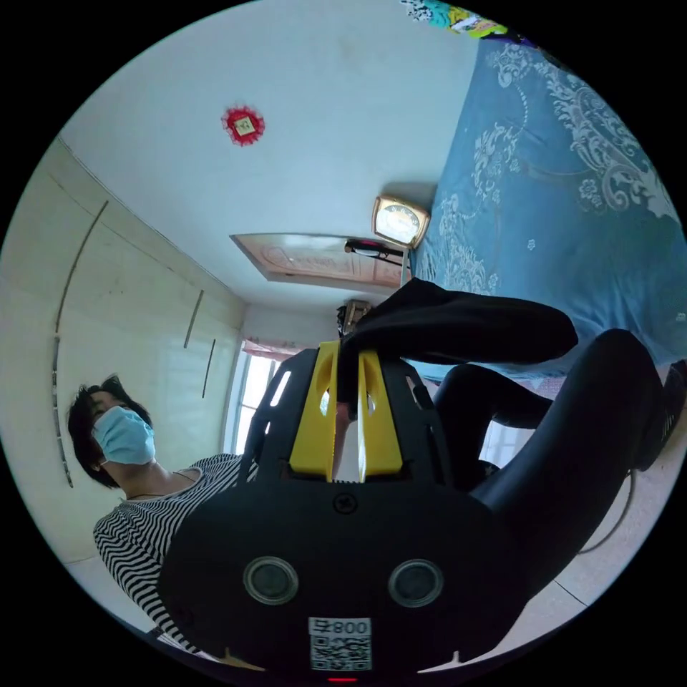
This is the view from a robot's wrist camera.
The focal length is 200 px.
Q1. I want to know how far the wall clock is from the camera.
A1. Depth: 1.39 m.

